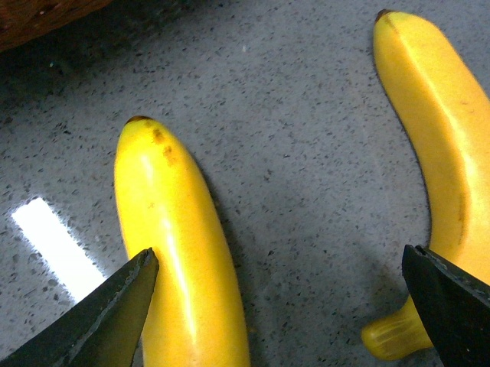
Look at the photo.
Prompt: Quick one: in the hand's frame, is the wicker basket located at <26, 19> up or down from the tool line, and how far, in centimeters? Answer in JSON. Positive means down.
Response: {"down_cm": -6.7}

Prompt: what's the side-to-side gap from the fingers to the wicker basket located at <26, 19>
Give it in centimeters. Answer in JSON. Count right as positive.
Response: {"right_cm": -9.3}

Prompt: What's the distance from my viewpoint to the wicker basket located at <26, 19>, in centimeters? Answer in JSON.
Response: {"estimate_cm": 11.7}

